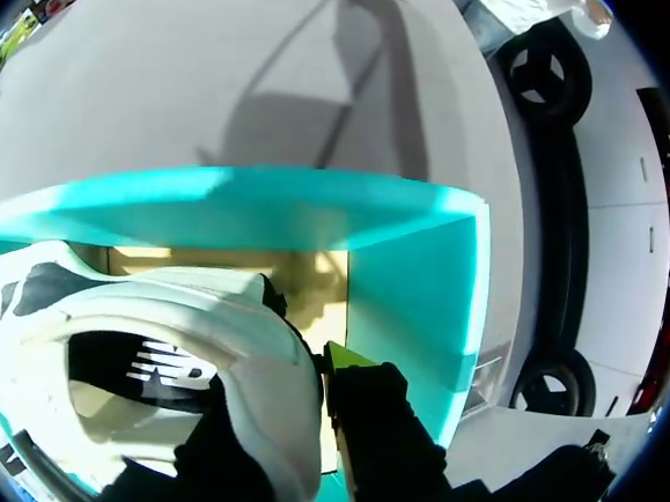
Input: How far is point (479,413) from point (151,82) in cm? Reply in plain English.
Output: The distance from point (479,413) to point (151,82) is 59.6 cm.
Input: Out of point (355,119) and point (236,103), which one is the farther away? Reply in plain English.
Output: Ranking point (355,119) and point (236,103) by depth, the farther comes out as point (355,119).
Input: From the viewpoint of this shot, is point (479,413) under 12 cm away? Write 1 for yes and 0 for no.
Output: 0
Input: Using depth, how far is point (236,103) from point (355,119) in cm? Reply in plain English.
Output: As the crow flies, point (236,103) to point (355,119) is 11.2 cm.
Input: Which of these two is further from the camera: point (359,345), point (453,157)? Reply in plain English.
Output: Between point (359,345) and point (453,157), the object deeper in the scene is point (453,157).
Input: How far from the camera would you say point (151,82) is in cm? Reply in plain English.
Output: Point (151,82) appears at a camera distance of 15.1 cm.
